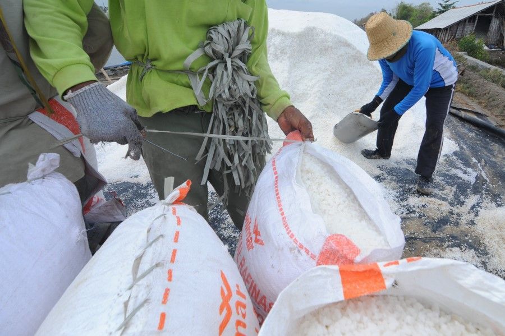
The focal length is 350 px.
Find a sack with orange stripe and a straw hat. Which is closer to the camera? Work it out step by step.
Sack with orange stripe: at (312, 220), depth ≈ 82.3 cm
Straw hat: at (386, 36), depth ≈ 226.9 cm
Depths: 82.3 < 226.9
Closer: sack with orange stripe
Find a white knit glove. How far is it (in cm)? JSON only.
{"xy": [106, 118], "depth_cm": 87.6}
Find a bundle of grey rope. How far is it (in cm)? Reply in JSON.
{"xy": [231, 105], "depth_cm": 120.1}
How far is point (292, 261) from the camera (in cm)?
82.5
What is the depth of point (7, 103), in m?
0.949
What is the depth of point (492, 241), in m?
1.868
